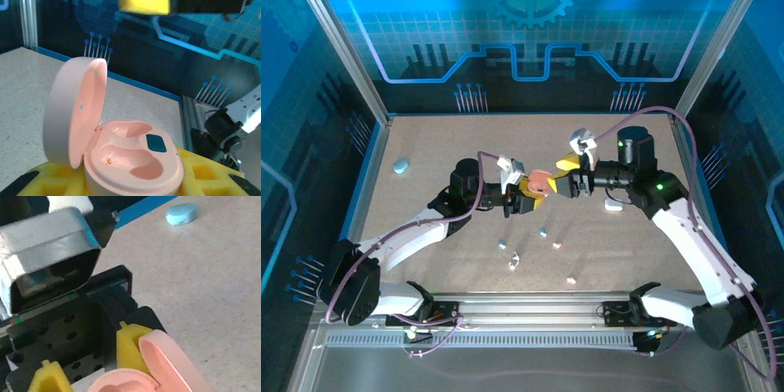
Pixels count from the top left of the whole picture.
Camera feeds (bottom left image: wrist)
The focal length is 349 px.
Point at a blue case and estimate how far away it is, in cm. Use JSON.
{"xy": [181, 215], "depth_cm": 69.8}
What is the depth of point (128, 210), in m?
0.83
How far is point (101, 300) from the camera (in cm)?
19.8
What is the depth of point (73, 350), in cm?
20.9
